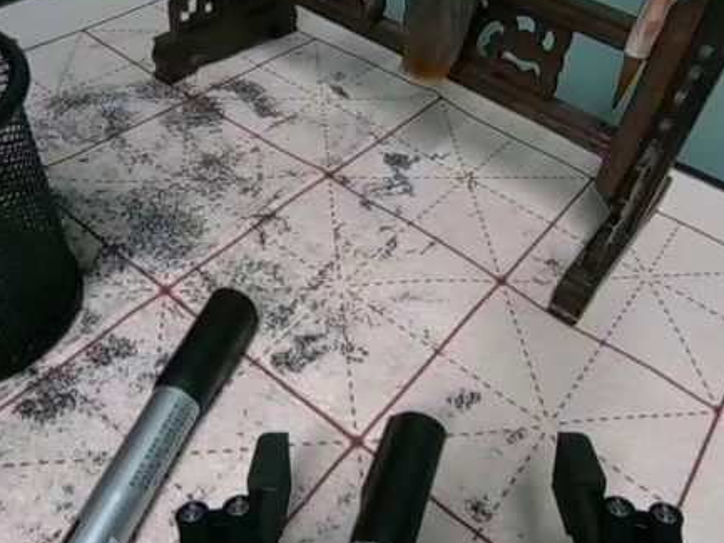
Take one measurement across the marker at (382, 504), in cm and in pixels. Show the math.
Physical size ~ 1.9 cm
Opposite edges: (361, 498), (422, 516)
Size in the image = sqrt((422 - 361)**2 + (516 - 498)**2) = 64 px
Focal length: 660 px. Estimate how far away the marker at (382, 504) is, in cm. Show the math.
Depth = focal length * physical size / size in the image = 660 * 1.9 / 64 = 19.6 cm
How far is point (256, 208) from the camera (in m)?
0.29
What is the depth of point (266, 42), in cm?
40.0
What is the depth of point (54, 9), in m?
0.40
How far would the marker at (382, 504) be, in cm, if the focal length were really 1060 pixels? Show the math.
Depth = focal length * physical size / size in the image = 1060 * 1.9 / 64 = 31.5 cm
